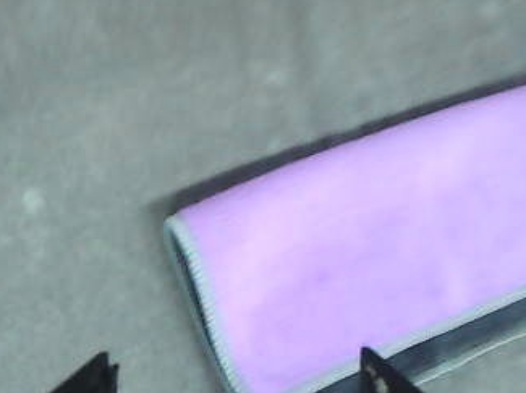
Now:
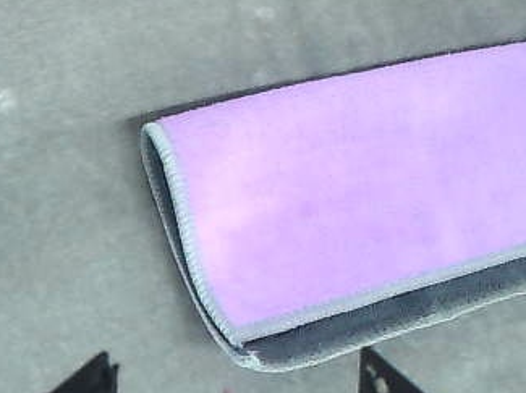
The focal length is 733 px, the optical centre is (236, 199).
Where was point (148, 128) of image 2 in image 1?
[171, 223]
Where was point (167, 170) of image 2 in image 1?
[193, 267]
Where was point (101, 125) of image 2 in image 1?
[124, 213]
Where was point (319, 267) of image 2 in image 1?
[336, 333]
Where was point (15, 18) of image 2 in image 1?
[34, 114]
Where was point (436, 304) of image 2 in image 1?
[443, 354]
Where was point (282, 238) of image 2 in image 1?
[301, 310]
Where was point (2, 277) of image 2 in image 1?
[45, 371]
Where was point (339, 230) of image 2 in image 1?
[354, 295]
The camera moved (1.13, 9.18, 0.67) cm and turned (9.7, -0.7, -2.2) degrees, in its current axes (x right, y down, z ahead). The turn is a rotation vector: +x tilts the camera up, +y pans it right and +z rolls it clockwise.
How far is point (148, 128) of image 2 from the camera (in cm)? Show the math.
Match in image 1: (171, 223)
Lens distortion: small
With the camera's turn undone = (171, 223) rotated by (-9.7, 0.7, 2.2) degrees = (176, 347)
Shift in y = 347 − 128 = 219 px
Pixels from centre = 347 − 199 = 148 px
Depth = (focal length × move down − pixels from centre × move ahead) ÷ shift = (733 × 9.18 − 148 × 0.67) ÷ 219 = (6728.94 − 99.16) ÷ 219 = 6629.78 ÷ 219 = 30.3 cm
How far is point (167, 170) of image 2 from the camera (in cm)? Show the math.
Match in image 1: (193, 267)
Lens distortion: small
With the camera's turn undone = (193, 267) rotated by (-9.7, 0.7, 2.2) degrees = (196, 394)
Shift in y = 394 − 170 = 224 px
Pixels from centre = 394 − 199 = 195 px
Depth = (focal length × move down − pixels from centre × move ahead) ÷ shift = (733 × 9.18 − 195 × 0.67) ÷ 224 = (6728.94 − 130.65) ÷ 224 = 6598.29 ÷ 224 = 29.5 cm
